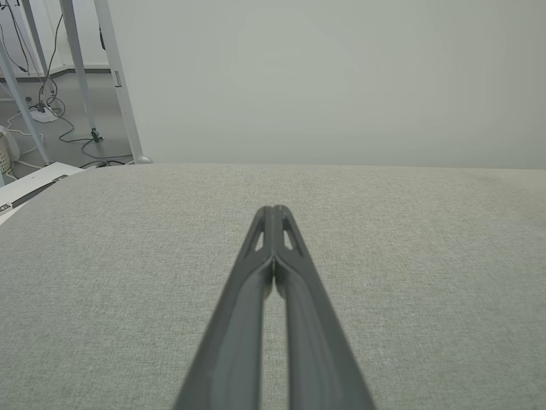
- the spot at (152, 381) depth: 0.18 meters.
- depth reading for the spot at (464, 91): 0.55 meters.
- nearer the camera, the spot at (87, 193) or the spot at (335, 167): The spot at (87, 193).
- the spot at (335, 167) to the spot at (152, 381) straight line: 0.35 meters.
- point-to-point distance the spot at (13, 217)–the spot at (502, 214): 0.60 meters.
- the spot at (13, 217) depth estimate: 0.32 meters.
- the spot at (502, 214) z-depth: 0.34 meters.
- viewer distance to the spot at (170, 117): 0.61 meters.
